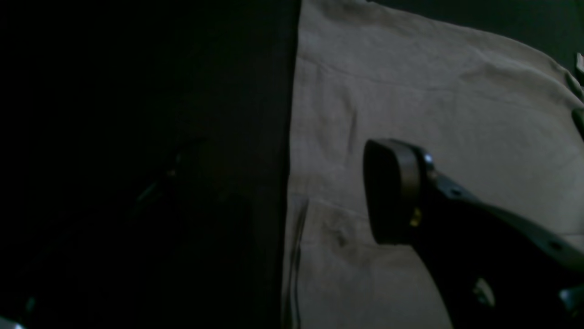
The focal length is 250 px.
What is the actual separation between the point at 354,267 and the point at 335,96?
16.7 cm

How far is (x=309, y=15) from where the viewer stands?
0.24 m

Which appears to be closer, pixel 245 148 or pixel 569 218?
pixel 245 148

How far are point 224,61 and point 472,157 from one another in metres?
0.29

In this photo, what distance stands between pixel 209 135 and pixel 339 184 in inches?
5.06

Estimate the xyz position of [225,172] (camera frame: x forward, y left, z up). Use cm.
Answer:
(22.2, 6.4, -0.4)

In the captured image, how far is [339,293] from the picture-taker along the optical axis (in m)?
0.23

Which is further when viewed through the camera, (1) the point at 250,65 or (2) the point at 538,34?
(2) the point at 538,34

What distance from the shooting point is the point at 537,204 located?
0.30 m

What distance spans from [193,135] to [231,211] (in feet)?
0.25

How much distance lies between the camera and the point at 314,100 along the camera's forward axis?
240mm

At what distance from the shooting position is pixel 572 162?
0.33 meters

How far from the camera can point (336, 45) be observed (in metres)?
0.25

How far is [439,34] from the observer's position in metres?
0.28

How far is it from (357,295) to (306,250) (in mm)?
67

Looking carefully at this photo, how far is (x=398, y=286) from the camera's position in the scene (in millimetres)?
244

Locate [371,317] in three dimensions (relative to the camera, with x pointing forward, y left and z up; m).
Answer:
(0.237, -0.071, -0.144)

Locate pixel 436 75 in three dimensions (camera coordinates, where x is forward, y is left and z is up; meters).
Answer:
(0.279, -0.158, 0.104)

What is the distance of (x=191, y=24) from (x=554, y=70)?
457 millimetres

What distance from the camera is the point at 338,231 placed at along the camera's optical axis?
23.7 cm
